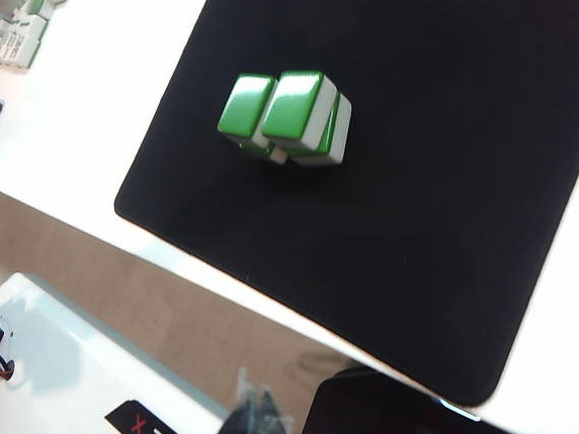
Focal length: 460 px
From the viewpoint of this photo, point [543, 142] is 22.8 centimetres away.
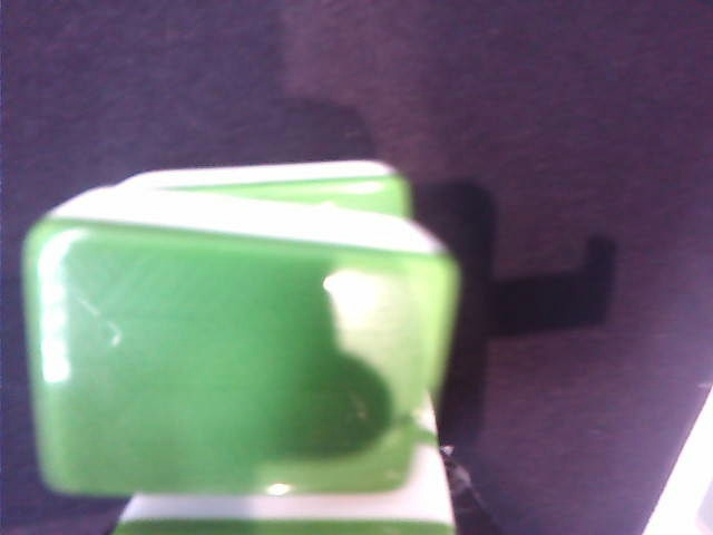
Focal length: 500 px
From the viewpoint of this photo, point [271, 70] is 8.9 centimetres away.
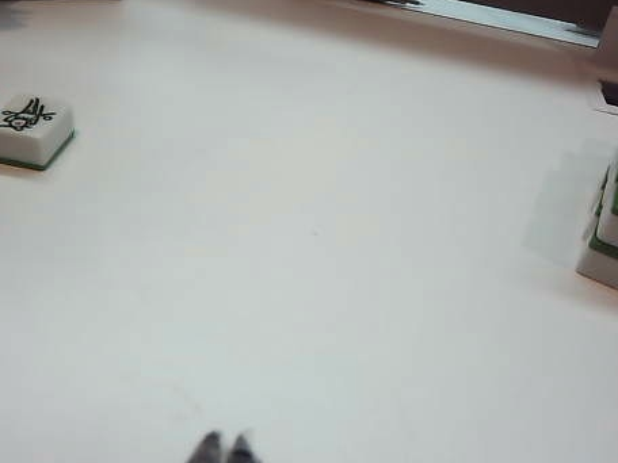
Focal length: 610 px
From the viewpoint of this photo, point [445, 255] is 33.5 centimetres away.
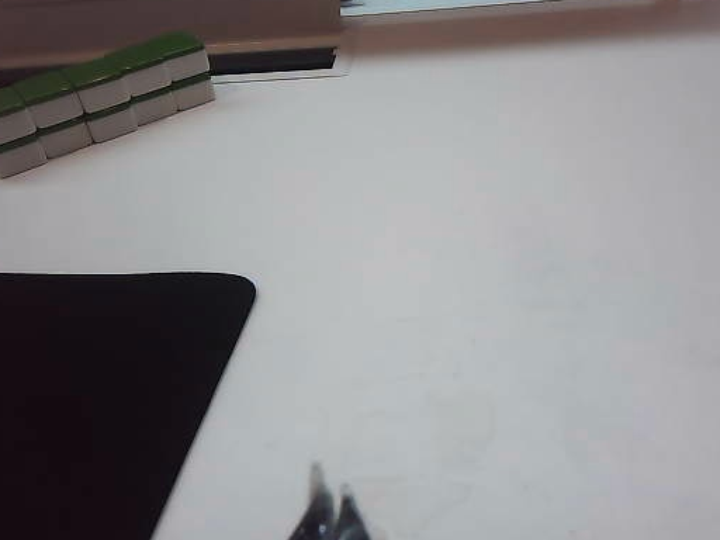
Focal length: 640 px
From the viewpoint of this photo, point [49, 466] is 24.9 centimetres away.
